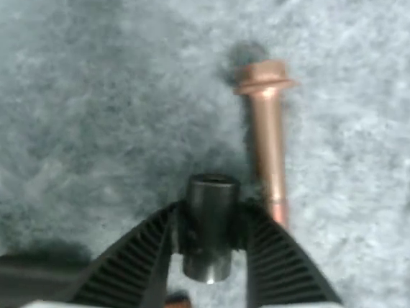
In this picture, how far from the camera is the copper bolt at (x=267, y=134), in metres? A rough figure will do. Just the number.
0.11
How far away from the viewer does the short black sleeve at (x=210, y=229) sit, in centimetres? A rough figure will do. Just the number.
10
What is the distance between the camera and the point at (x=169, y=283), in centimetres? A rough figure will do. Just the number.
12
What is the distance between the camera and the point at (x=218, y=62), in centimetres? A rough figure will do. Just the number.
11
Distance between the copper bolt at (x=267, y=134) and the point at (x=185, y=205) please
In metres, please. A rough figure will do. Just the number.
0.04
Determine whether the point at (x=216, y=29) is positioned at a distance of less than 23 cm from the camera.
yes
